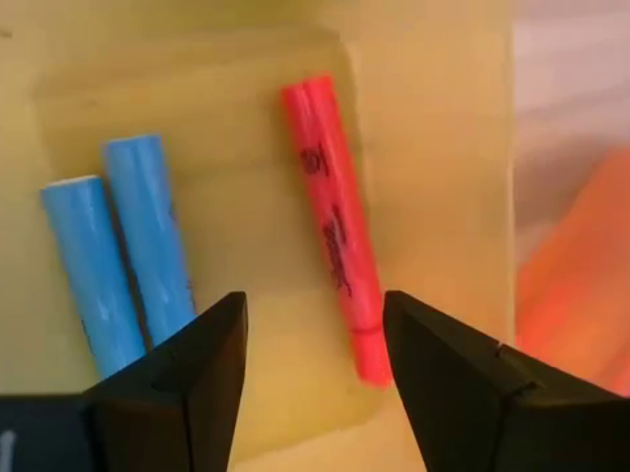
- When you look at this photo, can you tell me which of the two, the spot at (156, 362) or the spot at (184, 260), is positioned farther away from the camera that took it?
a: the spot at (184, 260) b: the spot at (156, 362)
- a
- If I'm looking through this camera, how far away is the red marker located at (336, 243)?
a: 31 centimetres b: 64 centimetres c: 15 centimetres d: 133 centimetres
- c
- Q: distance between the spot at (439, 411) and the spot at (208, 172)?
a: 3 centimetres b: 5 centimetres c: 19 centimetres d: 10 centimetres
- d
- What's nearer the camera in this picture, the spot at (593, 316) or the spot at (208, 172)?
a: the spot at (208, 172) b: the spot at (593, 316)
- a
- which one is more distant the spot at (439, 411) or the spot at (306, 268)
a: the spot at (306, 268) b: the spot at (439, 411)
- a
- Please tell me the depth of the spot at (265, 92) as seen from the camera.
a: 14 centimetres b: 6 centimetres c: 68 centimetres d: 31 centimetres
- a
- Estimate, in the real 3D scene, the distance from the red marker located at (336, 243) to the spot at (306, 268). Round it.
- 2 centimetres
